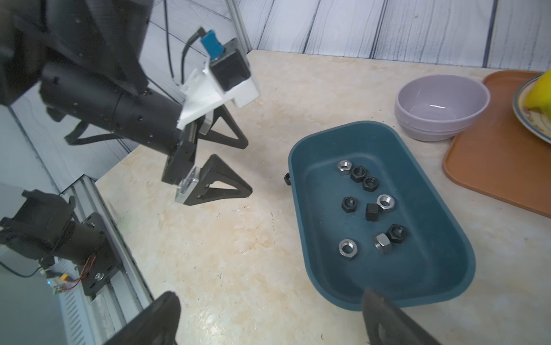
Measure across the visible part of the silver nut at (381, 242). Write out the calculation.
Actual span ~ 2.6 cm
Opposite edges: (378, 235), (387, 254)
Span in pixels = sqrt((387 - 378)**2 + (254 - 235)**2) = 21 px
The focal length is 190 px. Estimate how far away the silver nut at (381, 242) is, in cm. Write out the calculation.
Depth = focal length * actual span / span in pixels = 190 * 2.6 / 21 = 23.5 cm
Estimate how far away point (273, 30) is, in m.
0.69
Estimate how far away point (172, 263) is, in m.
0.34
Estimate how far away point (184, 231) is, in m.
0.37
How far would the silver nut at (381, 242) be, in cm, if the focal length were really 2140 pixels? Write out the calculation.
Depth = focal length * actual span / span in pixels = 2140 * 2.6 / 21 = 265.0 cm
